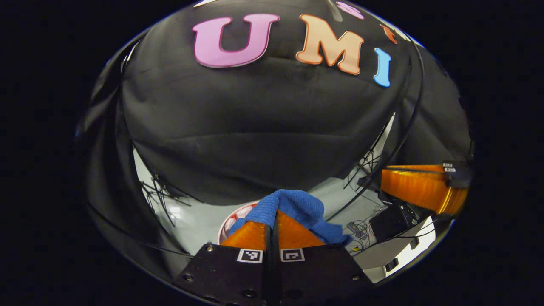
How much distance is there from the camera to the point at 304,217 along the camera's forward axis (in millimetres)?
154

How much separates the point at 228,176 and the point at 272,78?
53.4 centimetres

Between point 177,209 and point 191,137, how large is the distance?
32.61 inches

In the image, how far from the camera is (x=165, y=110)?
362 millimetres

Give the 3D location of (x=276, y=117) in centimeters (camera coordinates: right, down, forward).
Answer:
(1.4, -16.0, 49.1)

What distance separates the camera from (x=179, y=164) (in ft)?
1.74

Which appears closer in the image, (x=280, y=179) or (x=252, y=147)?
(x=252, y=147)

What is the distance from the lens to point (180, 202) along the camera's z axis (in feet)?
2.90

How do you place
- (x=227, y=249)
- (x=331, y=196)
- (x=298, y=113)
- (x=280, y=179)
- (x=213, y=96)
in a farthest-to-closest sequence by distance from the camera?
(x=331, y=196) → (x=280, y=179) → (x=298, y=113) → (x=213, y=96) → (x=227, y=249)

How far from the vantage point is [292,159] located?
65.3 centimetres

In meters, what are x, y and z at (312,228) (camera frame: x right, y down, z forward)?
(0.054, 0.112, 0.155)

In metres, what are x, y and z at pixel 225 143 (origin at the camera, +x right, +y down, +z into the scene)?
(-0.184, -0.056, 0.513)

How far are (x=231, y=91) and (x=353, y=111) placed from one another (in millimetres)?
533

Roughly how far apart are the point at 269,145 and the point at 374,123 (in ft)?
2.00

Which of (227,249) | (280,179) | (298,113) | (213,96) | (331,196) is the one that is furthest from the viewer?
(331,196)

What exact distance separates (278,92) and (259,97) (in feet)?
0.23

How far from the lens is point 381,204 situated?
925mm

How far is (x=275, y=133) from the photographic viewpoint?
534 millimetres

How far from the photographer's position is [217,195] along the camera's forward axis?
2.547 feet

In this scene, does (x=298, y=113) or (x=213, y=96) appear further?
(x=298, y=113)

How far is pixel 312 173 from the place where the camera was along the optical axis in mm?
764

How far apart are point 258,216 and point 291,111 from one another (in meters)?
0.46

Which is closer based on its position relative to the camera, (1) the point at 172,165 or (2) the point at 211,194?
(1) the point at 172,165
